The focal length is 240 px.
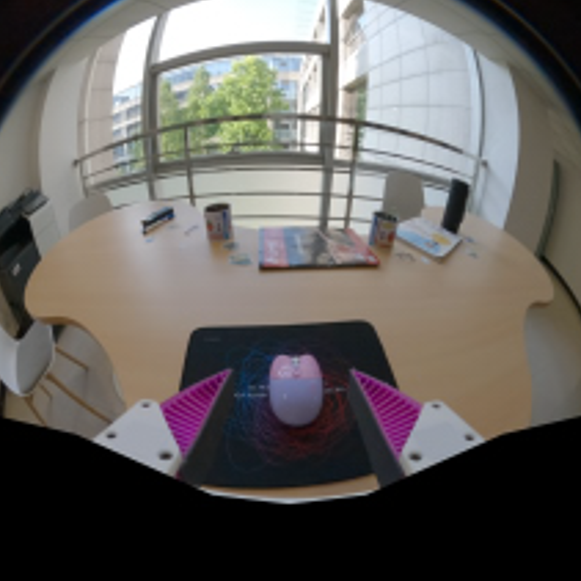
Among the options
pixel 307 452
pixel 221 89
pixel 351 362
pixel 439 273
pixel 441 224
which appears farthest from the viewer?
pixel 221 89

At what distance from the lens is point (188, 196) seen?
1777mm

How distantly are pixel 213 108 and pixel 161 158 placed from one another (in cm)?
62.9

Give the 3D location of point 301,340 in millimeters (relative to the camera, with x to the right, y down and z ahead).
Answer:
(17, 76, 366)

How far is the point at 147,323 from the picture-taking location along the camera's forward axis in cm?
37.6

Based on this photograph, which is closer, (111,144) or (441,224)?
(441,224)

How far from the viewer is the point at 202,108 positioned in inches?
54.68

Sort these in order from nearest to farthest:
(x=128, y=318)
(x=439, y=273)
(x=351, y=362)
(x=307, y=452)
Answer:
(x=307, y=452)
(x=351, y=362)
(x=128, y=318)
(x=439, y=273)

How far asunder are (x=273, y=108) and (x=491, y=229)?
5.527 ft

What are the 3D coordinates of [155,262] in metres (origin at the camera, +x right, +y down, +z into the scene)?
(-0.335, -0.067, 0.529)

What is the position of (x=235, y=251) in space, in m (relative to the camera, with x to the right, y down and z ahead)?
(-0.134, -0.094, 0.573)

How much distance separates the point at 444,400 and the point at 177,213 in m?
0.945

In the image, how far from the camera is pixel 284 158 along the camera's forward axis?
5.614ft

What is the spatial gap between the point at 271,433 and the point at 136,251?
0.594 meters

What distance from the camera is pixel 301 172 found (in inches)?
68.91

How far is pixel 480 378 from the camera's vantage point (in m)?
0.290

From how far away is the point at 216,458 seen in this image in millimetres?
215

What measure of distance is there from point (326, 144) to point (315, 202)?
50.0cm

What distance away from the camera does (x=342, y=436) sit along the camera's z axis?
0.804ft

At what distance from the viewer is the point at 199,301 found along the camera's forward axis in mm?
428

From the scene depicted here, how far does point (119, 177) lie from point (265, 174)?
142.4 centimetres

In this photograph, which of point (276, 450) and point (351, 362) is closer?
point (276, 450)

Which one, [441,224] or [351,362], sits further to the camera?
[441,224]
